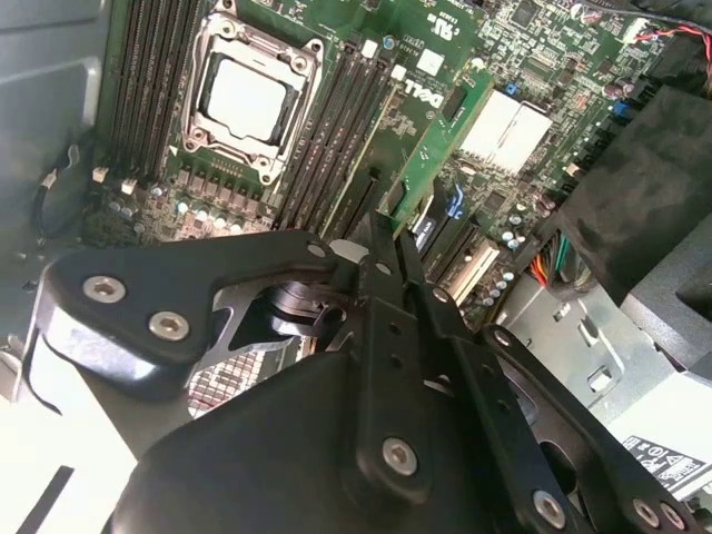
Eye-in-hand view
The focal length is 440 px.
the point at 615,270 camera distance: 22.6 cm.
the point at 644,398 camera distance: 21.3 cm.
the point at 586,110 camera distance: 27.8 cm.
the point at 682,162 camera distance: 21.2 cm.
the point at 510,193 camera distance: 31.2 cm.
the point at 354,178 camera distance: 31.0 cm.
